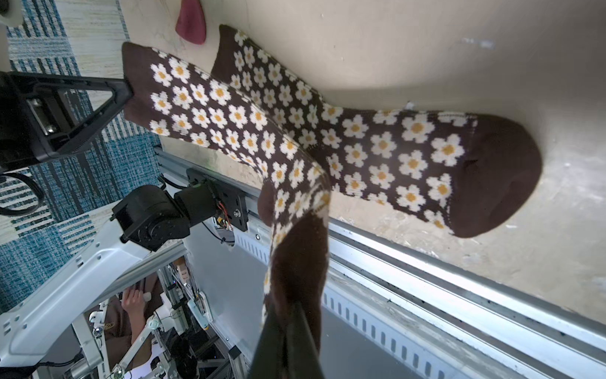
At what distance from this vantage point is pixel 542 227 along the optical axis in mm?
159

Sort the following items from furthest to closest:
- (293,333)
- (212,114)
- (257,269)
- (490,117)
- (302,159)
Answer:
(257,269) → (212,114) → (302,159) → (490,117) → (293,333)

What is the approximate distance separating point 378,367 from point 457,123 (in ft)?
0.900

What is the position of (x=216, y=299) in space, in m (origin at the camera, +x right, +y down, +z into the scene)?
(-0.247, 0.286, 0.700)

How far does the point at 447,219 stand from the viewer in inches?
7.50

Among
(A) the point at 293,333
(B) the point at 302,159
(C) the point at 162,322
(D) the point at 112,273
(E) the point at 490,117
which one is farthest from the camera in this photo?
(C) the point at 162,322

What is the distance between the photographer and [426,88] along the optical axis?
16.9 cm

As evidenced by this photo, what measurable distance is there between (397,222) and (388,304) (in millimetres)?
91

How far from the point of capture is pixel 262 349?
7.2 cm

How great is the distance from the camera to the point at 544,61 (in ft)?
0.430

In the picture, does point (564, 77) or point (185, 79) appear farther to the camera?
point (185, 79)

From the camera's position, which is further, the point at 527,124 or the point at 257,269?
the point at 257,269

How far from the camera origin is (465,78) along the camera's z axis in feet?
0.505

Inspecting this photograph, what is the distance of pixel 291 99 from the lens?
0.809 ft

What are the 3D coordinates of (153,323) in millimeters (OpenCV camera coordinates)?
(-703, 582, 1151)

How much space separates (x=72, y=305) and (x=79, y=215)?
339 mm

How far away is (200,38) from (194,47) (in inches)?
1.31

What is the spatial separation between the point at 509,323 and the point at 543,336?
0.055ft

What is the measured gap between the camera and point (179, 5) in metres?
0.300

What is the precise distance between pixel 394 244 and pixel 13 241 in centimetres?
74.7

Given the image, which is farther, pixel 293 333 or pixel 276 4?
pixel 276 4

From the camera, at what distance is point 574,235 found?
0.151 metres

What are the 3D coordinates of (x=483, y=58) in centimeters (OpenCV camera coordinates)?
(10.0, -6.9, 14.5)
